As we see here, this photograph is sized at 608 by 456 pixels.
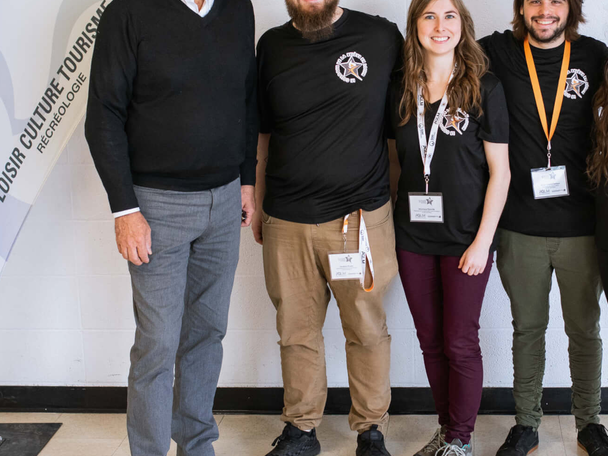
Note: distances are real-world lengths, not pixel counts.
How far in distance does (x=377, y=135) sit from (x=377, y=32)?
0.35 meters

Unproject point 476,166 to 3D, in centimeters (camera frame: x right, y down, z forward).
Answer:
(56, -20, 259)

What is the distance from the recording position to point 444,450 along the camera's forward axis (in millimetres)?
2822

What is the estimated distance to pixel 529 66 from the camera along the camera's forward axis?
102 inches

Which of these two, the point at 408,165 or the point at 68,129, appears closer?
the point at 408,165

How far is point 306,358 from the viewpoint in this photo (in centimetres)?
298

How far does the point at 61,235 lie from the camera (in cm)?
348

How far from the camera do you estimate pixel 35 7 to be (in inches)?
124

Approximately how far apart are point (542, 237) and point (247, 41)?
3.90ft

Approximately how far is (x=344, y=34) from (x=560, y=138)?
0.80 m

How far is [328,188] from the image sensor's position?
2.72 m

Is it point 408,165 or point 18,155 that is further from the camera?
point 18,155

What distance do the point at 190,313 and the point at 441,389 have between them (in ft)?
3.00

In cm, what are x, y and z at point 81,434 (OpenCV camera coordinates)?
(-86, 81, 341)

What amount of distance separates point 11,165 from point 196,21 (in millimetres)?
1074

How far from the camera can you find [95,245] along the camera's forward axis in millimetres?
3460

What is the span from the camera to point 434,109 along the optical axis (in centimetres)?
259

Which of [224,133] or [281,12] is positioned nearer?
[224,133]

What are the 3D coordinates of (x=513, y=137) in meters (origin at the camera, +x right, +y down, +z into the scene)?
(0.71, -0.31, 2.66)

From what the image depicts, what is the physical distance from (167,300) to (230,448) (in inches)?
32.9

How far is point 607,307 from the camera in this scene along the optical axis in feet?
10.5
